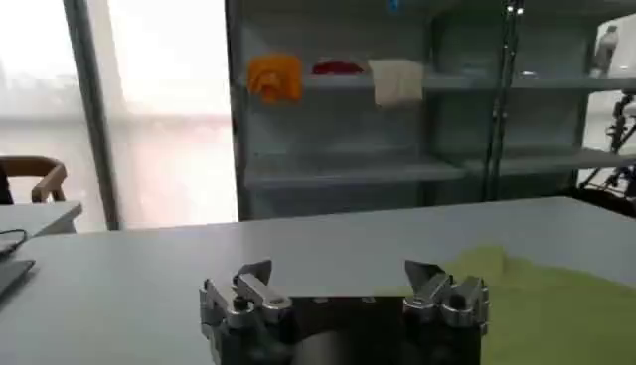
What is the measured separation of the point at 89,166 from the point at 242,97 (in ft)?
2.905

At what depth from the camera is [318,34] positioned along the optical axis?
146.1 cm

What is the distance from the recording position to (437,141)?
161.3cm

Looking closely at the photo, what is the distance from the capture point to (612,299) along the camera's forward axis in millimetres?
419

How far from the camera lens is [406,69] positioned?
1.196 metres

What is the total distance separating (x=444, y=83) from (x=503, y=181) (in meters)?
0.853

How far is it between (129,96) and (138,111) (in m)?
0.077

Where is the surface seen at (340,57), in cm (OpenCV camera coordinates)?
(9.8, -59.8, 150.8)

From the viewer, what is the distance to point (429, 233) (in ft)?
1.992

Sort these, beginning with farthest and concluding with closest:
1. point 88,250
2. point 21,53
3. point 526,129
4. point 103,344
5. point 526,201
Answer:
point 526,129
point 21,53
point 526,201
point 88,250
point 103,344

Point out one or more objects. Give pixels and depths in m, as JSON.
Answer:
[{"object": "green shirt", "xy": [542, 307], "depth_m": 0.401}]

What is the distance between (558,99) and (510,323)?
189.9cm

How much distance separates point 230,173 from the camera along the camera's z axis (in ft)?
5.628

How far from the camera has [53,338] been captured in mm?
353

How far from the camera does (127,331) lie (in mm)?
363

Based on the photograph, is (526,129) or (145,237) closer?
(145,237)

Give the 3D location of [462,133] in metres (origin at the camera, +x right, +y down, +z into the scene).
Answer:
(0.717, -0.266, 1.634)
